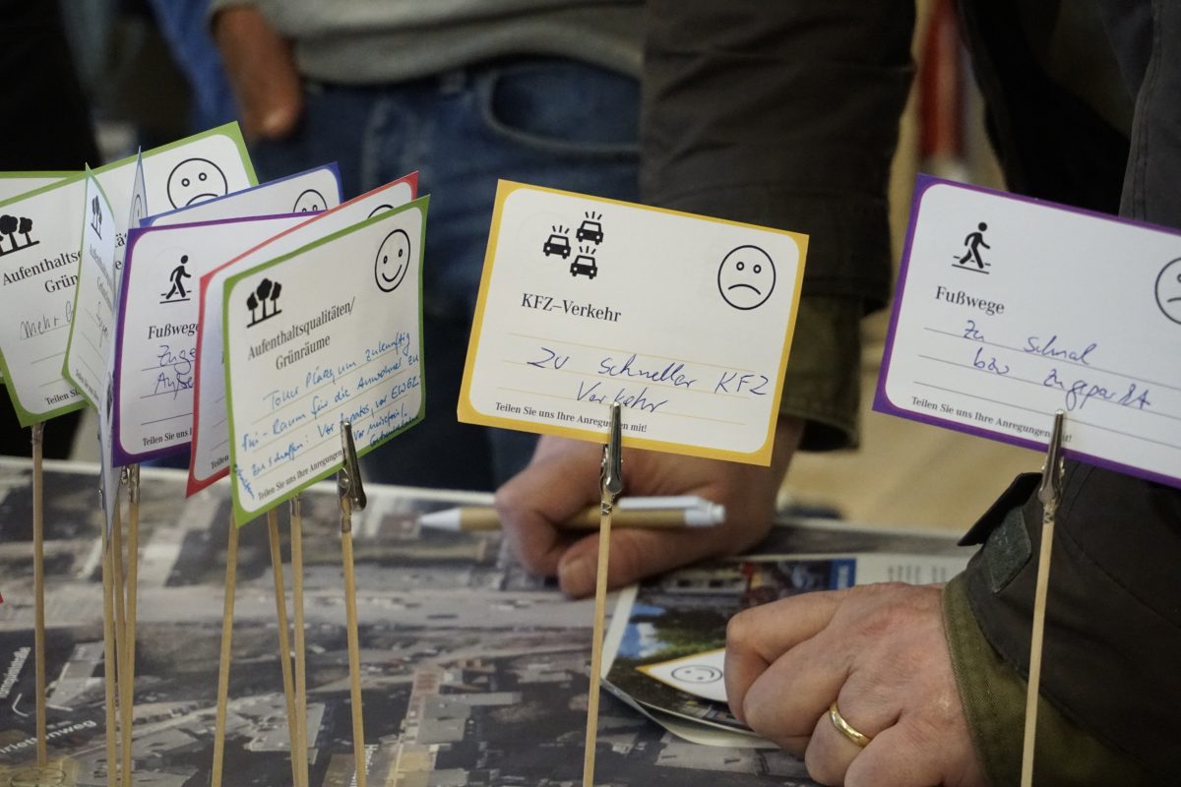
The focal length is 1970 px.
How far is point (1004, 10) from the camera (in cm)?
114.9
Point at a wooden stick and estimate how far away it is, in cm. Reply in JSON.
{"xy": [37, 585], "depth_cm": 95.3}
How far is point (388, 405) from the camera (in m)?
0.88
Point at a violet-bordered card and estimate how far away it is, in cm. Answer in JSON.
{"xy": [167, 327], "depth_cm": 83.3}
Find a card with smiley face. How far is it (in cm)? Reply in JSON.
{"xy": [633, 324], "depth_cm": 85.3}
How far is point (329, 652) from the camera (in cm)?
105.5
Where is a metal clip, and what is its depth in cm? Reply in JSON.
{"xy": [349, 472], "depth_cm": 86.1}
